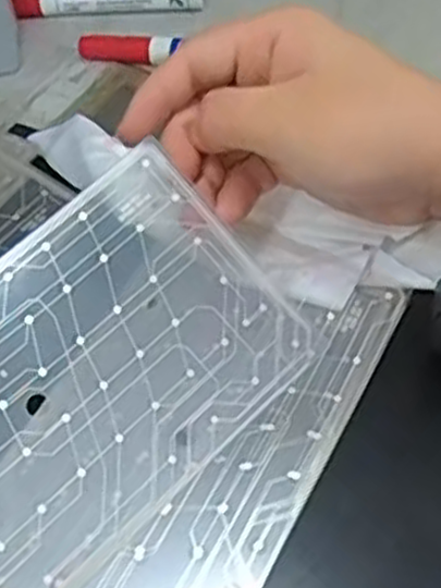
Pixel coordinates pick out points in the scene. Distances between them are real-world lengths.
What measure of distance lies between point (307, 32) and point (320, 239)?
0.10 meters

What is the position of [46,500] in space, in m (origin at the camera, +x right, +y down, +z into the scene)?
(-0.063, 0.074, 0.301)

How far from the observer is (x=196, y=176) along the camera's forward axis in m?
0.34

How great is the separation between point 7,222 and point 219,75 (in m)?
0.12

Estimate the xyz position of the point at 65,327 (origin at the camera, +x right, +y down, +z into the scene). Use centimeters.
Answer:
(-6.0, 1.3, 32.3)

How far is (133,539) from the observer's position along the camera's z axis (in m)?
0.30

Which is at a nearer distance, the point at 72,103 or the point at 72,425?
the point at 72,425

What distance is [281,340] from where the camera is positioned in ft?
1.12

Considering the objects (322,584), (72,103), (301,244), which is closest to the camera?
(322,584)

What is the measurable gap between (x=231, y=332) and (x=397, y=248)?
92 mm

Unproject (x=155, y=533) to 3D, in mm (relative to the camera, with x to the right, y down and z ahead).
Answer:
(-24, 87, 306)

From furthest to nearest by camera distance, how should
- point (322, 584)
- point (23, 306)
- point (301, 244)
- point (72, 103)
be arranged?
point (72, 103)
point (301, 244)
point (23, 306)
point (322, 584)

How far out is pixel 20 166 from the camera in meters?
0.41

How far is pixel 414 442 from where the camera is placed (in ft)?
1.04

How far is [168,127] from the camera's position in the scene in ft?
1.13

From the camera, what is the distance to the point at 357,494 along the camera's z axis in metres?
0.31

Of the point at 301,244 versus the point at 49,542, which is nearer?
the point at 49,542

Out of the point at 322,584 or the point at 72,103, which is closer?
the point at 322,584

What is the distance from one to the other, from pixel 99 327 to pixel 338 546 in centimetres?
12.0

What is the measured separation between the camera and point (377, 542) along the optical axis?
298 millimetres

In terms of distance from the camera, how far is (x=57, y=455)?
12.11 inches

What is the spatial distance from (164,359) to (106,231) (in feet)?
0.18

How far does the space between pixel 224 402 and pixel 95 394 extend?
0.05 meters
